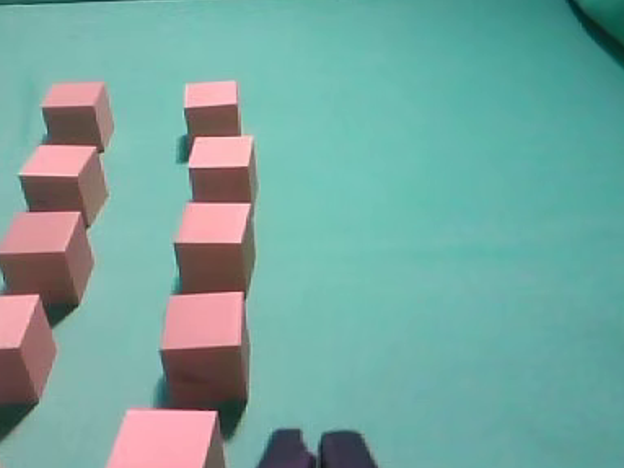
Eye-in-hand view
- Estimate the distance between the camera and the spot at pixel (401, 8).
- Roughly 62 centimeters from the viewpoint.
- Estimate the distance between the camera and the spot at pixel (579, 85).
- Roughly 50 centimeters from the viewpoint.
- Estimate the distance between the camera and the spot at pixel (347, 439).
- Roughly 11 centimeters from the viewpoint.
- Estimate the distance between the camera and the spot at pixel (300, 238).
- Roughly 38 centimeters from the viewpoint.
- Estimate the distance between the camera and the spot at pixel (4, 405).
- Roughly 30 centimeters from the viewpoint.
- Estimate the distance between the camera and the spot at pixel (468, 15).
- Roughly 60 centimeters from the viewpoint.
